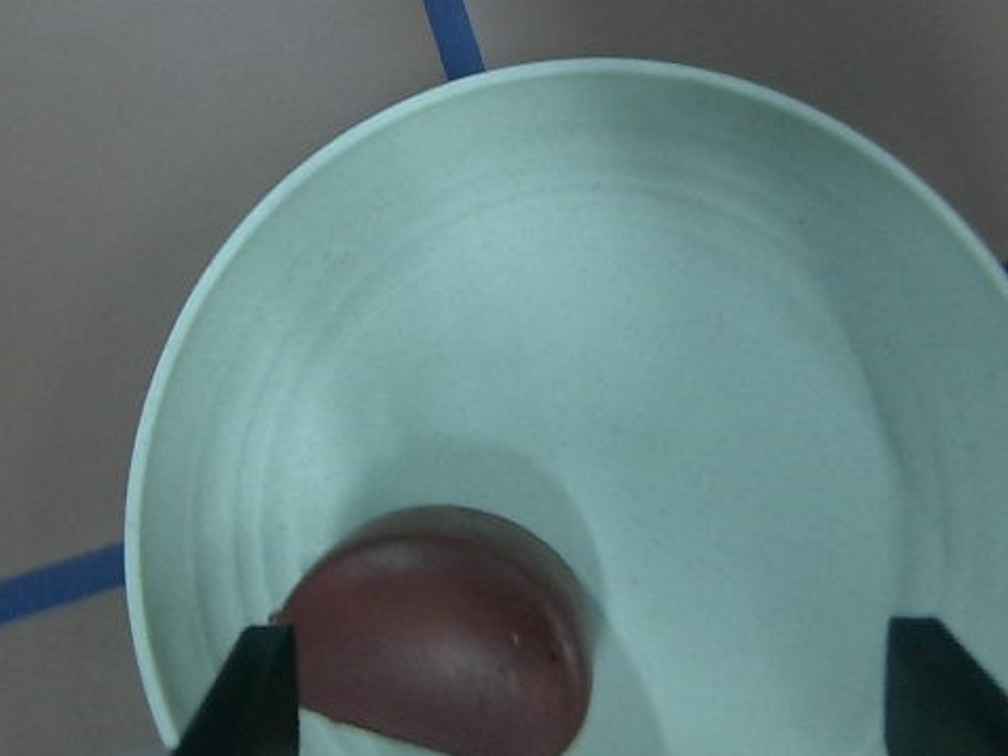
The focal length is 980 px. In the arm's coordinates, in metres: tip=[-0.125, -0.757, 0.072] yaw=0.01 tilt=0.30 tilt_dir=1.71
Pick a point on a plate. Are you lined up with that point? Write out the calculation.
Plate: pixel (632, 309)
Where the gripper would land: (578, 617)
Gap right in the picture ≈ 0.015 m
Gap up in the picture ≈ 0.067 m
Picture right, in the arm's axes = (cos(yaw), sin(yaw)) = (cos(0.01), sin(0.01)) = (1.000, 0.010)
Picture up, in the arm's axes = (-sin(yaw), cos(yaw)) = (-0.010, 1.000)
Move = gap right × picture right + gap up × picture up = 0.015 × (1.000, 0.010) + 0.067 × (-0.010, 1.000) = (0.014, 0.067) m
Goal = tip + move = (-0.125, -0.757) + (0.014, 0.067) = (-0.111, -0.690) m
Length of the move = √(0.014² + 0.067²) = 0.068 m
Lined up (within 0.02 m)? 0.068 ≥ 0.02, so no
